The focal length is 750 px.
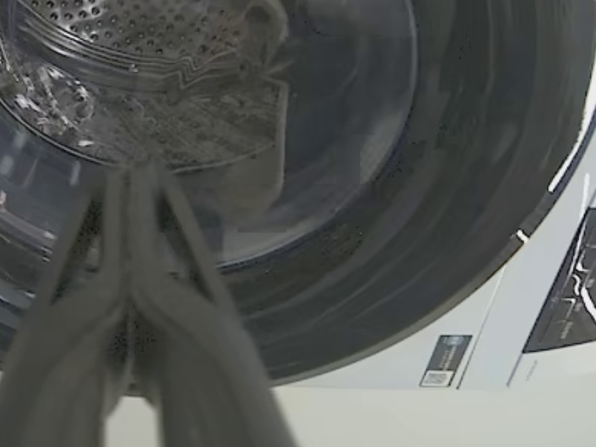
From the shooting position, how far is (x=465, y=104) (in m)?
0.426

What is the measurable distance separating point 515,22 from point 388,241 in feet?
0.525

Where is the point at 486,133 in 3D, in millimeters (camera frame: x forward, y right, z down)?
(436, 101, -51)

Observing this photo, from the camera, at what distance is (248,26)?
429mm

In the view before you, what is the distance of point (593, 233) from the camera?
1.844ft

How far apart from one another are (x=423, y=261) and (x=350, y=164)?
0.076 meters

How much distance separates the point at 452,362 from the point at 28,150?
0.372 metres

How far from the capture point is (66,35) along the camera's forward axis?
41.9 centimetres

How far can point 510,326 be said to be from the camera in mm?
625

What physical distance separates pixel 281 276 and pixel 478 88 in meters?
0.178

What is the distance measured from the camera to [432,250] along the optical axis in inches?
19.29

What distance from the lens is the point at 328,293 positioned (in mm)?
511

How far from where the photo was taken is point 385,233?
1.599 ft

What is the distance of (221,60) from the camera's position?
444mm

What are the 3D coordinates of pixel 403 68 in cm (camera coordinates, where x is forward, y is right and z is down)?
(42.2, 5.7, -8.6)

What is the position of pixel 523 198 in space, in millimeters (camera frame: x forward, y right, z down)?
(462, 124, -17)

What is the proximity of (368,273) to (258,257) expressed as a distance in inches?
2.74

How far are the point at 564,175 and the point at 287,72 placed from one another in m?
0.164
